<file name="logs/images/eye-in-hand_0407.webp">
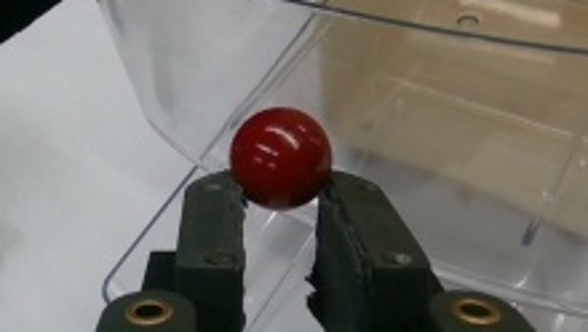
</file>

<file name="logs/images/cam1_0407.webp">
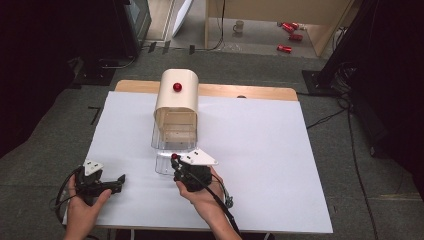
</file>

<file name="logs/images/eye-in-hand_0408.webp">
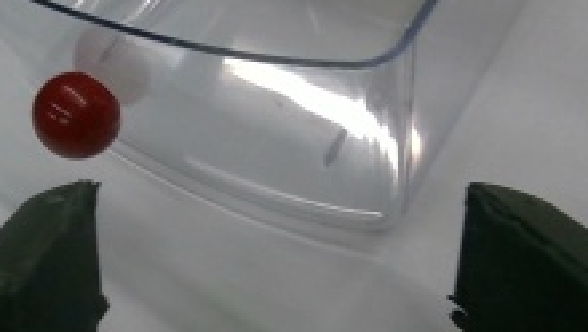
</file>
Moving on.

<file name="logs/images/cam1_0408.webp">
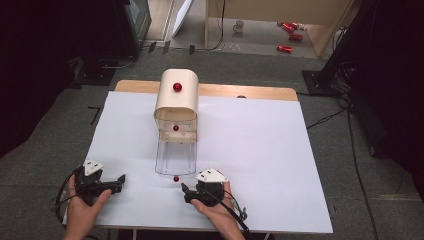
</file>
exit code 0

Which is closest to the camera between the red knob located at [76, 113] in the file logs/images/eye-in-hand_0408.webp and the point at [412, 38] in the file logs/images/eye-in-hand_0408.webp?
Going with the red knob located at [76, 113] in the file logs/images/eye-in-hand_0408.webp.

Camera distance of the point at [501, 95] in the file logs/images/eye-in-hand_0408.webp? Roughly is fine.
The camera is 15 cm from the point at [501, 95] in the file logs/images/eye-in-hand_0408.webp.

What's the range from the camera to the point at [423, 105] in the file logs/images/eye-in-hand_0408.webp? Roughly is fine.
Maybe 15 cm.

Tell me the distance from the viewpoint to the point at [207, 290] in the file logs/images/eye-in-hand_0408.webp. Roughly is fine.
It's about 12 cm away.

